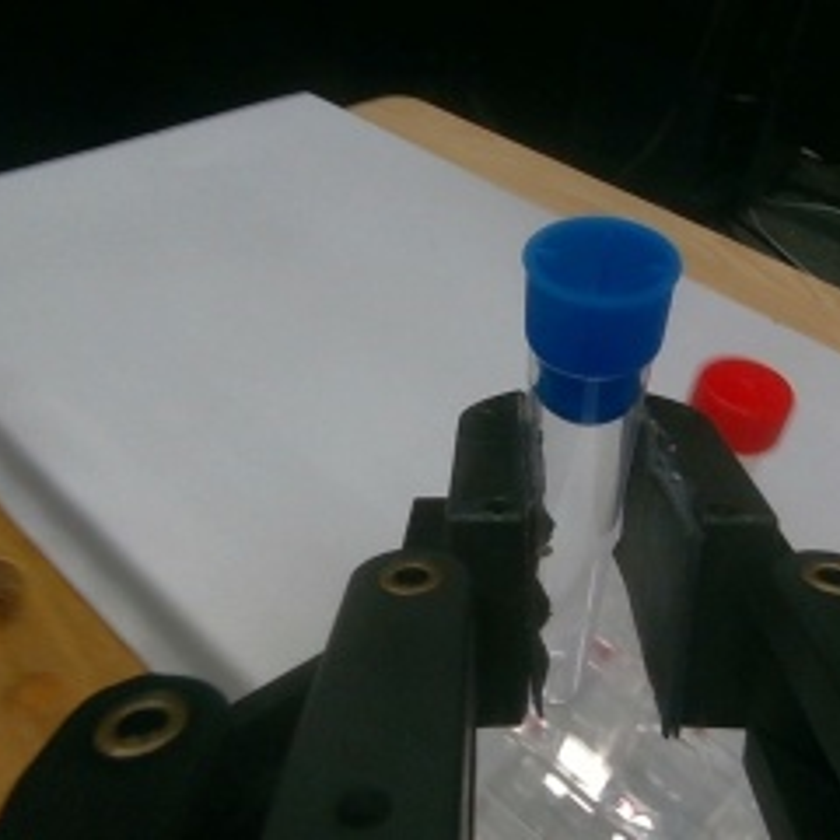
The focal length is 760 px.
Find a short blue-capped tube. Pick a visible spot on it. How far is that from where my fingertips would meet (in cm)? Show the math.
Where the fingertips would meet: pixel (563, 463), depth ≈ 11.2 cm
Short blue-capped tube: pixel (600, 260), depth ≈ 6.5 cm
Forward = object depth - fingertip depth = 6.5 - 11.2 = -4.7 cm
Right of the fingertips ≈ -0.1 cm
Down from the fingertips ≈ -2.0 cm
Total distance = √(forward² + right² + down²) = √((-4.7)² + (-0.1)² + (-2.0)²) = 5.1 cm
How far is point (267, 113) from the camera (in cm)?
55.3
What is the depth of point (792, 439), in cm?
33.6
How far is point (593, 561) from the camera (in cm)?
8.9
